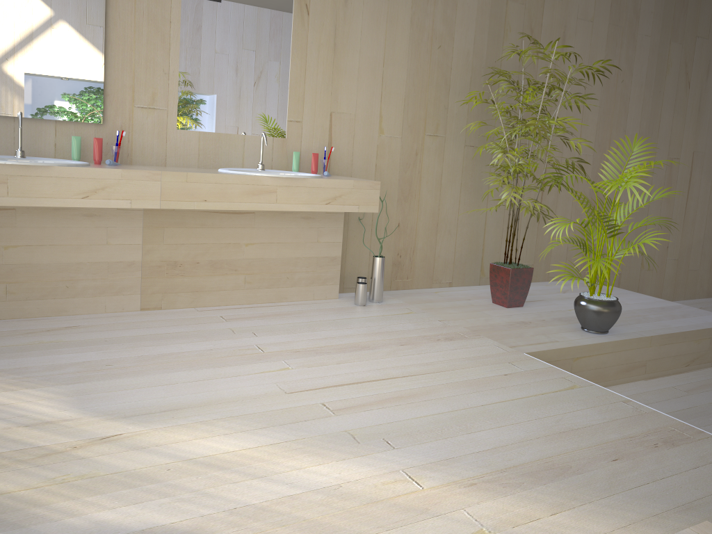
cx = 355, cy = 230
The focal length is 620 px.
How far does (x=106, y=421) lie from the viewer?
1998 mm

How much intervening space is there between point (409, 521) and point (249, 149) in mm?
2501

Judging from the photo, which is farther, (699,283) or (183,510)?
(699,283)

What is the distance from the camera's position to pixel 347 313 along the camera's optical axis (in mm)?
3571

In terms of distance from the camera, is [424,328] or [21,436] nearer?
[21,436]

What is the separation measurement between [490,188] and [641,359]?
161 centimetres

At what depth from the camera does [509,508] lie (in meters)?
1.66

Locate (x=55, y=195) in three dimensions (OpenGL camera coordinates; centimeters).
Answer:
(-130, 15, -266)

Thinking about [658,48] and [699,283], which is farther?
[699,283]

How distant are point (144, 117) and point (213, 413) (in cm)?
183

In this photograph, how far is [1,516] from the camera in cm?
147

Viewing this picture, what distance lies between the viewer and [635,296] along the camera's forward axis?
4.66 m

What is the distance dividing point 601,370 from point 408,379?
4.58 ft

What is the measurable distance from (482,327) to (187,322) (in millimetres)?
1611

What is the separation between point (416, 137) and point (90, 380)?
8.61 ft

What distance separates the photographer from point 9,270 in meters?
2.97

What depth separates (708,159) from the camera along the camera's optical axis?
19.3 ft

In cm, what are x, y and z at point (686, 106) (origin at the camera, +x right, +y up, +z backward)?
(300, 112, -559)

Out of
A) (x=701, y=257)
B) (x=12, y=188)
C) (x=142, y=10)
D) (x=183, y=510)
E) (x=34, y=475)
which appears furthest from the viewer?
(x=701, y=257)

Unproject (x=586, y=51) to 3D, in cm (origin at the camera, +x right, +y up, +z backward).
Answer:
(182, 141, -486)

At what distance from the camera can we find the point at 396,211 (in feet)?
13.7

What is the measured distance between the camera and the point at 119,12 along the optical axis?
3.17 meters

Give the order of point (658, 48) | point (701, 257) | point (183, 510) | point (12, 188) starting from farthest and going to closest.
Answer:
point (701, 257) → point (658, 48) → point (12, 188) → point (183, 510)
